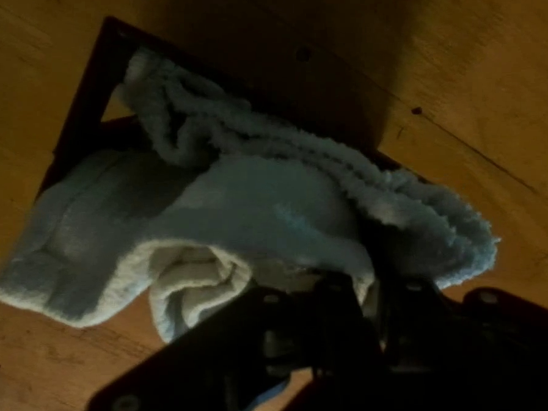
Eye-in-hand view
Operator: What's the range from the camera to pixel (393, 372)? I need it in cm.
Robot: 8.8 cm
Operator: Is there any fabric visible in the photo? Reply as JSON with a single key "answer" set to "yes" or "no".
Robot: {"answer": "yes"}
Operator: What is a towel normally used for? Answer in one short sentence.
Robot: It is used for drying or wiping things.
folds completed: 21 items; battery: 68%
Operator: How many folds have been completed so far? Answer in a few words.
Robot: 21 items
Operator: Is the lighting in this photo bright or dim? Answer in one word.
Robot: Dim
Operator: How much more depth does pixel (80, 247) have than the towel at (255, 197)? I need it in cm.
Robot: 2.2 cm
